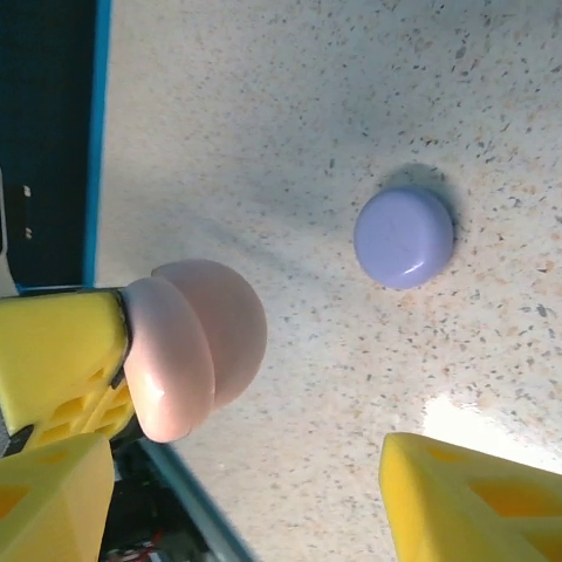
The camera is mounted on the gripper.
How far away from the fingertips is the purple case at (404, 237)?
around 14.9 centimeters
